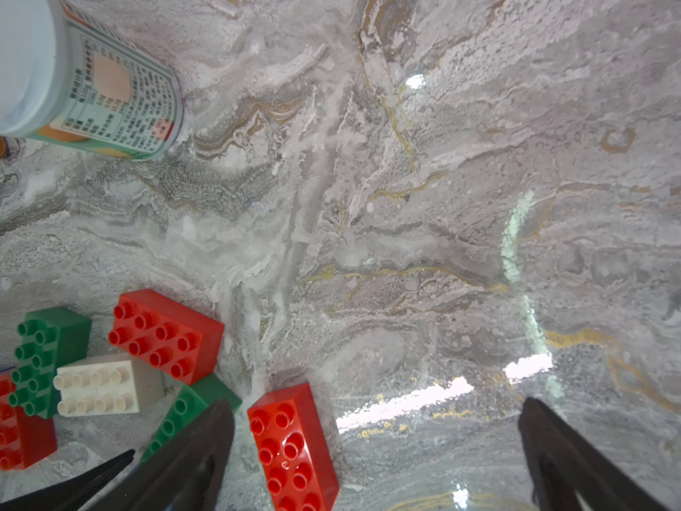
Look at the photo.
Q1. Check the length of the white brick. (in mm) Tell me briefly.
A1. I make the white brick about 66 mm.

